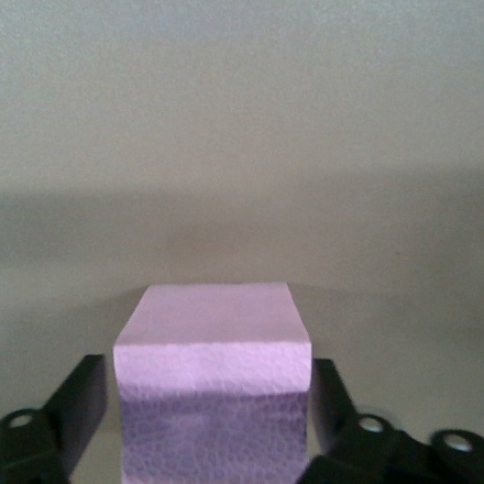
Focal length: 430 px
claw alignment to the pink block: Right 0.004 metres, up 0.029 metres
the pink block z-depth: 0.119 metres
